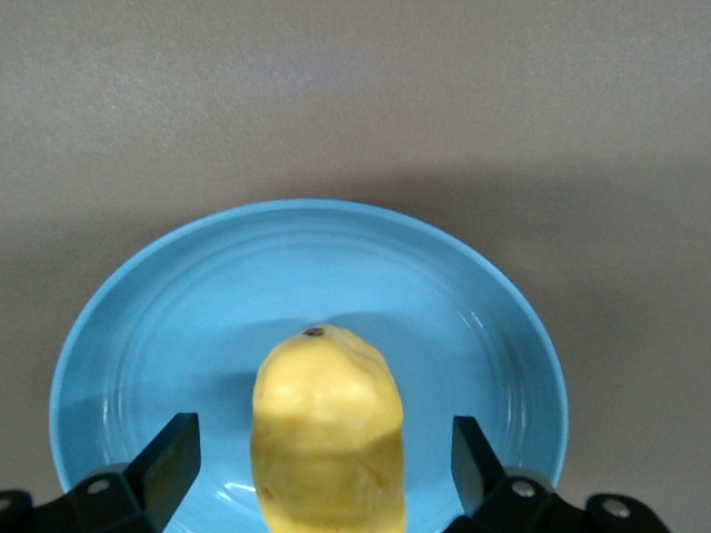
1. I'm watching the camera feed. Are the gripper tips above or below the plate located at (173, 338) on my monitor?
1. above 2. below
2.
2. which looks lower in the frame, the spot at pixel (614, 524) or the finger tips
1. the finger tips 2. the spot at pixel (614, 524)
2.
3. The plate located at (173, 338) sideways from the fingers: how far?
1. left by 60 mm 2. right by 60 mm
1.
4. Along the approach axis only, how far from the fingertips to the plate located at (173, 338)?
6 mm.
